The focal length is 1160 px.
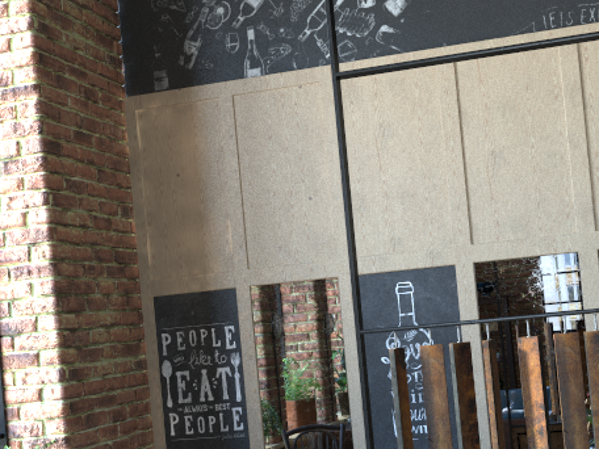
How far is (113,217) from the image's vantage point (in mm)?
4855

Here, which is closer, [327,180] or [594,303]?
[594,303]

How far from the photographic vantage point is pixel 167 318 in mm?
4974

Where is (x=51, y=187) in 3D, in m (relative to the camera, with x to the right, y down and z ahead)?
(-0.92, -0.14, 4.32)

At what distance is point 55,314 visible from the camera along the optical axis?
425cm

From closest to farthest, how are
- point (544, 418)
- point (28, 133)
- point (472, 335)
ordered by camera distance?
point (544, 418)
point (28, 133)
point (472, 335)

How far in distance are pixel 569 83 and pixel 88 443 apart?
2321 mm

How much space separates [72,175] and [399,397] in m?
2.05

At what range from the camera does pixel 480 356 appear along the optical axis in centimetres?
460

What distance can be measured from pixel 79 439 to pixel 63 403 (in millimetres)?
164

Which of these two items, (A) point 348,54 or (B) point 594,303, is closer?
(B) point 594,303

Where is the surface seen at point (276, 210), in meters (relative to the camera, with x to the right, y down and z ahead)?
(-0.10, -0.06, 4.87)

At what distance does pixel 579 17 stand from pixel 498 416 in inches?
88.9

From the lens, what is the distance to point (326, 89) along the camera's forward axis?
4.84 metres

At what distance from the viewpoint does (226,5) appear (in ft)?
16.4

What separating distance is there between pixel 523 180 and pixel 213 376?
152 cm

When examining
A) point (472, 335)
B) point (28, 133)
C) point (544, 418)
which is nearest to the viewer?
point (544, 418)

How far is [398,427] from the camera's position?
2.90 meters

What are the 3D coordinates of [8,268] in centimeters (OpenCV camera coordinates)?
(-109, 16, 431)

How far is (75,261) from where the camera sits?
4.46m

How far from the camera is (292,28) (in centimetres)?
492

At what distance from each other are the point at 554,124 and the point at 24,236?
2.09m

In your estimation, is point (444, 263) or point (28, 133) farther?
point (444, 263)
